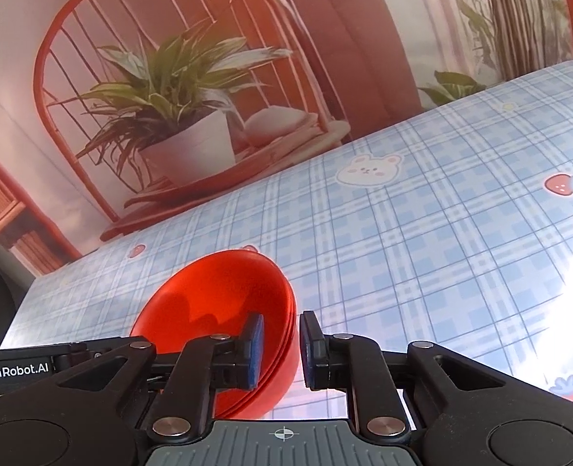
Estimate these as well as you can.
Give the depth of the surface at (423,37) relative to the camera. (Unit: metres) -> 0.409 m.
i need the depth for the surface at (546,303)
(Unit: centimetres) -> 16.6 cm.
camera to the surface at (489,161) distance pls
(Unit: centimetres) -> 26.4 cm.
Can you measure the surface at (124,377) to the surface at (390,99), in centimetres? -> 49.8 cm.
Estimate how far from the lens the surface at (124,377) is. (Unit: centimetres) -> 7.2 cm.
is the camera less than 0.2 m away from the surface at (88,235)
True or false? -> False.
